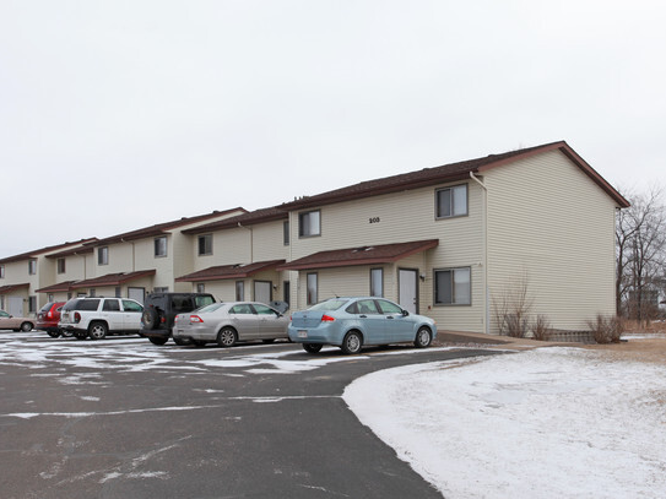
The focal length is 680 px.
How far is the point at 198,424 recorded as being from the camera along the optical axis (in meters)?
8.14

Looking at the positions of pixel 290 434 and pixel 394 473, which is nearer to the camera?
pixel 394 473

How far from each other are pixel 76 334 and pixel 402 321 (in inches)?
575

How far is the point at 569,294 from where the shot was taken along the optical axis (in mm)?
26609

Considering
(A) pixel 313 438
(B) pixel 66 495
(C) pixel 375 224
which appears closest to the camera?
(B) pixel 66 495

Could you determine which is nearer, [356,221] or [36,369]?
[36,369]

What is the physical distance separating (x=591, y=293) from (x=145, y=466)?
24706 millimetres

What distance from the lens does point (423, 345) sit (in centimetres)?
1881

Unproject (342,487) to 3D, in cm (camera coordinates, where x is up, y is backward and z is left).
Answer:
(-196, -555, -8)

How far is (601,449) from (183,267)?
35173mm

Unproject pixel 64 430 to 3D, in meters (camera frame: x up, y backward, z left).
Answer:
(-2.12, -7.82, 3.14)

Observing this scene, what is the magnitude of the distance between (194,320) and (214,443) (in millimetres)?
13210

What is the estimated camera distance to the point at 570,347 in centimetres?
1805

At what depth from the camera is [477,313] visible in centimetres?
2309

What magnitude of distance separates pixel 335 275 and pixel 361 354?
10.3m

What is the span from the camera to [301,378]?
1253 centimetres

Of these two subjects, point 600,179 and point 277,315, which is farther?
point 600,179

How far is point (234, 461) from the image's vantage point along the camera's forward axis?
6.36 meters

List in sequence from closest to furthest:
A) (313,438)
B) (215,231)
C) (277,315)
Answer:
1. (313,438)
2. (277,315)
3. (215,231)

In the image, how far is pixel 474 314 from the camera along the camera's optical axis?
23.2m

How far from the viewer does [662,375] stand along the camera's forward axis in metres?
11.5

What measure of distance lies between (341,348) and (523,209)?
36.3 ft

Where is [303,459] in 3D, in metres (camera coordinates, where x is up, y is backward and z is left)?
(-2.01, -6.48, 0.28)
